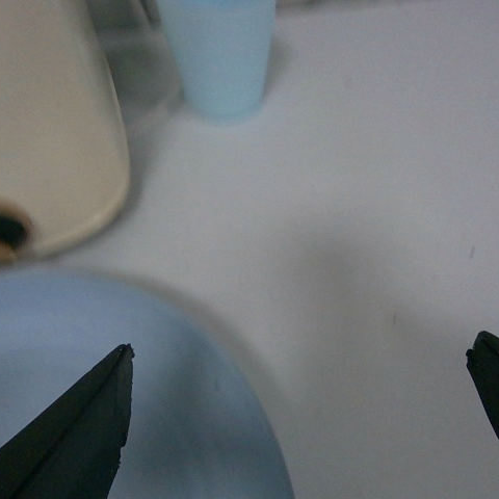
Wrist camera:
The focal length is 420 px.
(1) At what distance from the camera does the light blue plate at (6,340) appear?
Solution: 19.1cm
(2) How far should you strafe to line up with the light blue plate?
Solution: left by 12.2cm
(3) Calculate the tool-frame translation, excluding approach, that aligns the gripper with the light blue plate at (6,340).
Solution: left by 12.2cm and down by 6.0cm
